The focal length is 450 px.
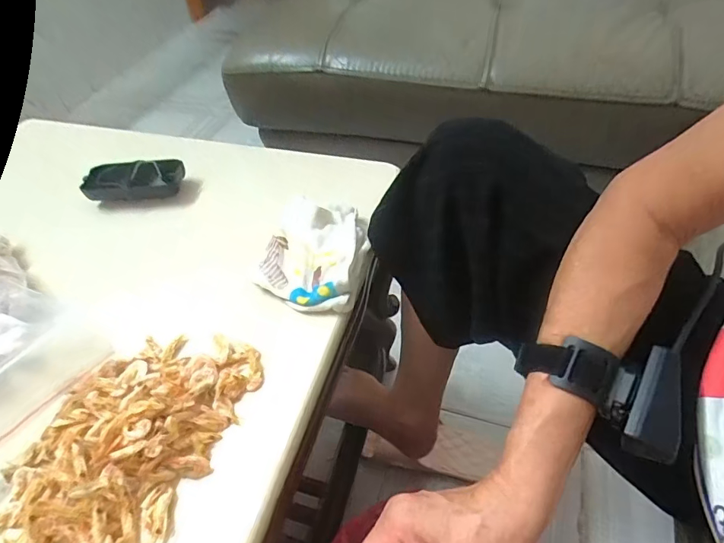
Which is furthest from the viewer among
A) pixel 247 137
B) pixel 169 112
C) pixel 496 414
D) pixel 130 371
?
pixel 169 112

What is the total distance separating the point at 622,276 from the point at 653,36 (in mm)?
678

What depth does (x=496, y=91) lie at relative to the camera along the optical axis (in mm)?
795

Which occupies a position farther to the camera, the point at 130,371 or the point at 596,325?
the point at 130,371

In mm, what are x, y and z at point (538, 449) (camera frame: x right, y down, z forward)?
(112, 113, 284)

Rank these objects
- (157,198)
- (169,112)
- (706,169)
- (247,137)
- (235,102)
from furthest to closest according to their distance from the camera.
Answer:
(169,112)
(247,137)
(235,102)
(157,198)
(706,169)

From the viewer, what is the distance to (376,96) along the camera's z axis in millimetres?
868

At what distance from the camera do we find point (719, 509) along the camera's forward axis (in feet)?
0.928

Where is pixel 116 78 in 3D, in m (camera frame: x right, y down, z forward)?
(-0.980, -0.771, 1.787)

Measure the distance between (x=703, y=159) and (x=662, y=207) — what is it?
0.037m

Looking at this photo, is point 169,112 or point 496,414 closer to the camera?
point 496,414

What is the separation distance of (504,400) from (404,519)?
2.019 feet

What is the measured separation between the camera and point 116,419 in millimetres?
316

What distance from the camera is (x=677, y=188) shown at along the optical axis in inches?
11.15

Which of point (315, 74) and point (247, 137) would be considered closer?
point (315, 74)

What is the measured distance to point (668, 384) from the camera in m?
0.320

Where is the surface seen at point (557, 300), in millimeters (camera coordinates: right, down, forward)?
(139, 21, 317)

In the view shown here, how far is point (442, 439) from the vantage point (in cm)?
77.5

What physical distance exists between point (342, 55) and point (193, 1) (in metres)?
1.886

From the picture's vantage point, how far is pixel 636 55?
75.7 cm

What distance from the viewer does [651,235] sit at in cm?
30.3

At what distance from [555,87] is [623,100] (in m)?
0.112

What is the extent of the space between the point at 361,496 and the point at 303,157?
1.779ft
